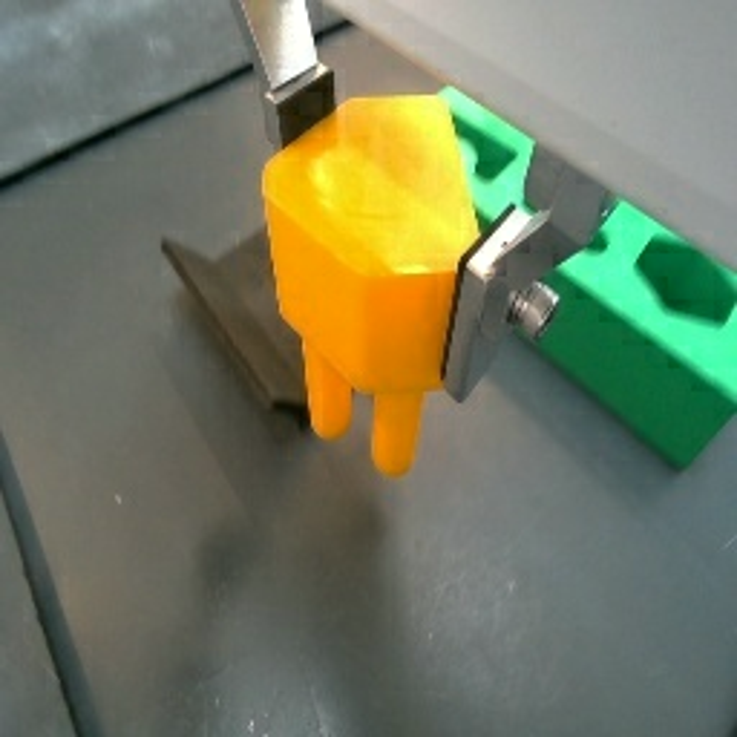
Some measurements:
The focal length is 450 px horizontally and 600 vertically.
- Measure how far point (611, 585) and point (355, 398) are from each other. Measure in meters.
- 0.148 meters
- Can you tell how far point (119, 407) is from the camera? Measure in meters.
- 0.260 meters
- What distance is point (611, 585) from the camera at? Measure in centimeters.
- 21.4 centimeters
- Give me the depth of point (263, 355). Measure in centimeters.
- 24.9 centimeters
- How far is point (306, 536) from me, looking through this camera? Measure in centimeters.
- 22.5 centimeters
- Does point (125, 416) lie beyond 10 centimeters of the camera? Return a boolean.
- true
